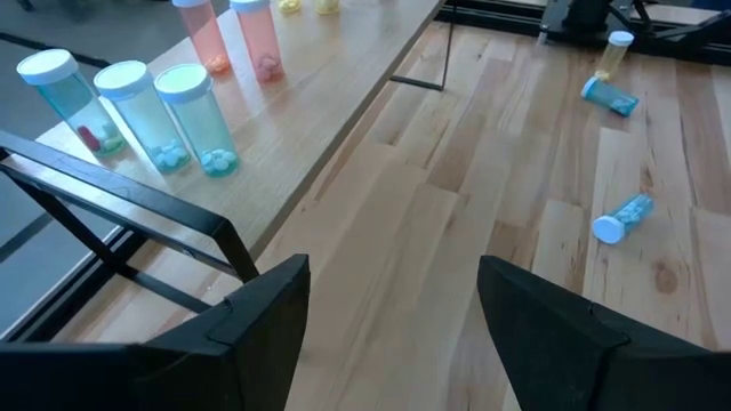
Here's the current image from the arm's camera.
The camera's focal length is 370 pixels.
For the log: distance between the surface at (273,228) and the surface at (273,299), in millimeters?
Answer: 136
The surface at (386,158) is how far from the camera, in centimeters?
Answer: 43.6
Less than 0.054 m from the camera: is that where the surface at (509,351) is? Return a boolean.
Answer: false
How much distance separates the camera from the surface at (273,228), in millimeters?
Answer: 205
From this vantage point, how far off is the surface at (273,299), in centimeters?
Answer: 7.4
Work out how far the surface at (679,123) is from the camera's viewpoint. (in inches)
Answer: 17.9
